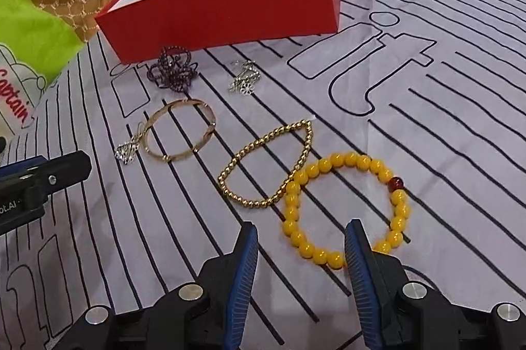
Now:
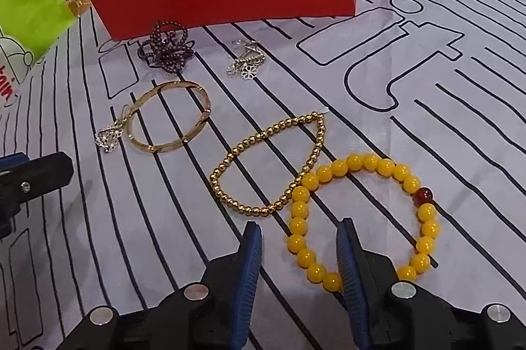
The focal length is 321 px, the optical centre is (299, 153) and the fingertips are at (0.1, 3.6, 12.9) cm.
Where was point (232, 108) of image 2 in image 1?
[234, 120]
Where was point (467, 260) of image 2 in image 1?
[436, 237]
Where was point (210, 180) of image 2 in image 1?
[218, 181]
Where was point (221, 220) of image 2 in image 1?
[229, 214]
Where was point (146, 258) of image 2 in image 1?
[167, 251]
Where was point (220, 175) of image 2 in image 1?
[226, 177]
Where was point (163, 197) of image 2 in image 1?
[179, 198]
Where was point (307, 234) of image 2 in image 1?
[299, 219]
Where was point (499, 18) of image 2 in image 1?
[471, 22]
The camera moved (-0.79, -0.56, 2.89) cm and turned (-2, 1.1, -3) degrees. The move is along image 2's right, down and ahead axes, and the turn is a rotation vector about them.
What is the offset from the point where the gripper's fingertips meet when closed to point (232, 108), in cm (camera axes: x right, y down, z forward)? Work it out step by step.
Same point in image 1: (234, 120)
Lens distortion: small
With the camera's turn undone = (234, 120) rotated by (2, -1.1, 3) degrees = (229, 105)
Shift in x = 229 - 232 = -3 px, too small to triangulate
Estimated depth ≈ 17.9 cm
Right of the camera = (x - centre x) × depth / focal length = (232 - 299) × 17.9 / 321 = -3.7 cm
Down from the camera = (y - centre y) × depth / focal length = (108 - 153) × 17.9 / 321 = -2.5 cm
From the fingertips = (right, down, depth) - fingertips = (-3.7, -2.5, 17.9) - (0.1, 3.6, 12.9) = (-3.8, -6.1, 5.0) cm
Between the fingers? no
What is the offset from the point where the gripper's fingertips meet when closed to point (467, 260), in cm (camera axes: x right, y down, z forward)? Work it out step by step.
Same point in image 1: (436, 237)
Lens distortion: too large to triangulate
Estimated depth ≈ 11.1 cm
Right of the camera ≈ 6.7 cm
Down from the camera ≈ 4.3 cm
From the fingertips = (right, down, depth) - fingertips = (6.7, 4.3, 11.1) - (0.1, 3.6, 12.9) = (6.6, 0.7, -1.8) cm
Between the fingers? no
